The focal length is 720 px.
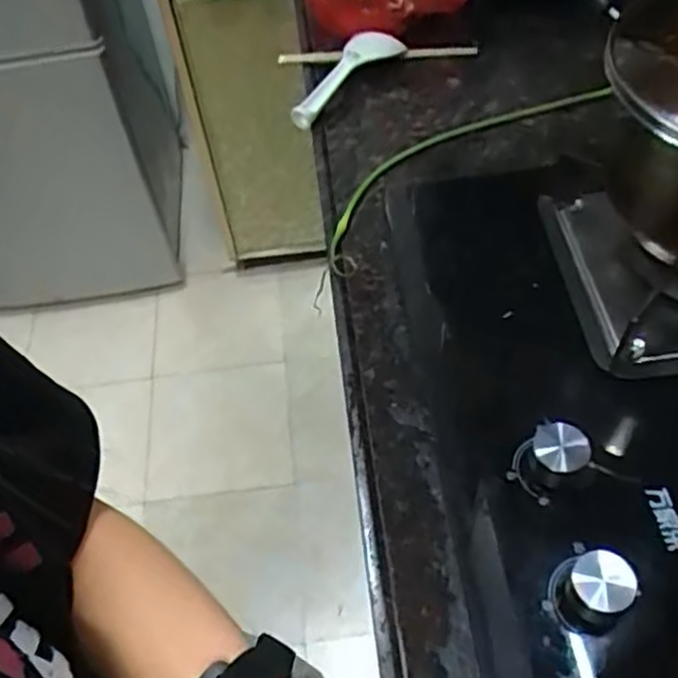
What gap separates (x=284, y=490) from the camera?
4.214ft

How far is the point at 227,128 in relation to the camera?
1364 mm

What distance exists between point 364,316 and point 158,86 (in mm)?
1349

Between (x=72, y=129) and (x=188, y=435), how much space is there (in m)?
0.605

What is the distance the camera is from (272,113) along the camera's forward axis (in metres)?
1.279

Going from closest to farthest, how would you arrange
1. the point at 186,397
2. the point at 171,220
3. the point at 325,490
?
1. the point at 325,490
2. the point at 186,397
3. the point at 171,220

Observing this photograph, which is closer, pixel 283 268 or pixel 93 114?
pixel 93 114

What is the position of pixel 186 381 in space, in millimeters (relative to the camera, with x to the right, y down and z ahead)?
(-306, 86, 1443)

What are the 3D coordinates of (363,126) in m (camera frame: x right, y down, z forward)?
(0.026, -0.225, 0.763)

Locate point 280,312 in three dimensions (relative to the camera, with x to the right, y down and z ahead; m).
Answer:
(-0.126, -0.057, 1.561)

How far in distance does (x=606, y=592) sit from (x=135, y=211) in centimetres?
115.9

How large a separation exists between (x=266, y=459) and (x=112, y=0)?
3.937 ft

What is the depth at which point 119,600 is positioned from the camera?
1.059 feet

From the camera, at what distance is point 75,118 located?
130.7 centimetres

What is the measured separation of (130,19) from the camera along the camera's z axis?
5.636 feet

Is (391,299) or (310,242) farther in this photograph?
(310,242)

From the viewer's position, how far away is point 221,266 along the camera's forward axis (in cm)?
161.3

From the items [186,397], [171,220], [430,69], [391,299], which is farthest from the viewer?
[171,220]

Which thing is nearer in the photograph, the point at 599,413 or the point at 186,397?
the point at 599,413

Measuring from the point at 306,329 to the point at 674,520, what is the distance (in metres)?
1.086

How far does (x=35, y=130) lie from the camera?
1.320 metres

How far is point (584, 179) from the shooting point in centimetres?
62.2

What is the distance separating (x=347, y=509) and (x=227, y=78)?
2.680 ft
